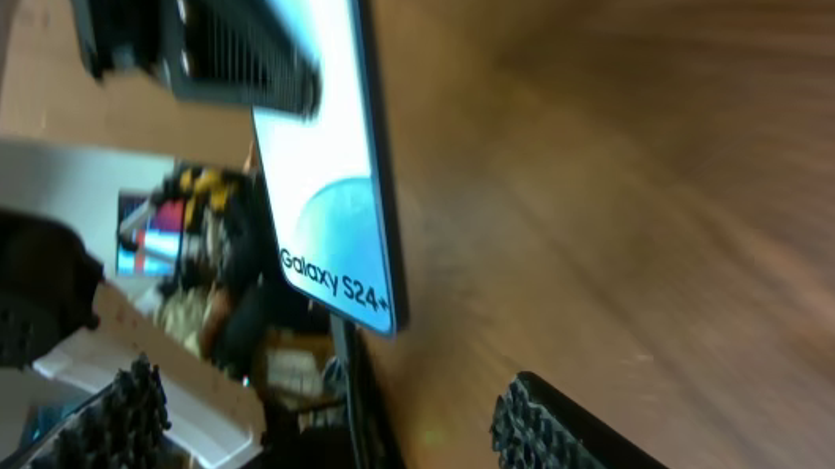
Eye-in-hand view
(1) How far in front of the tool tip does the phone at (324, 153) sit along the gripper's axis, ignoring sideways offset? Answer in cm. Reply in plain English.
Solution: The forward offset of the phone at (324, 153) from the gripper's fingertips along the gripper's pointing direction is 9.1 cm.
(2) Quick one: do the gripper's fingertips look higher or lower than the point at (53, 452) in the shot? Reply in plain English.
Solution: The gripper's fingertips are higher in the shot.
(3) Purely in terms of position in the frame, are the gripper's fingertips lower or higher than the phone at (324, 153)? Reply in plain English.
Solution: In the frame, the gripper's fingertips appear lower than the phone at (324, 153).
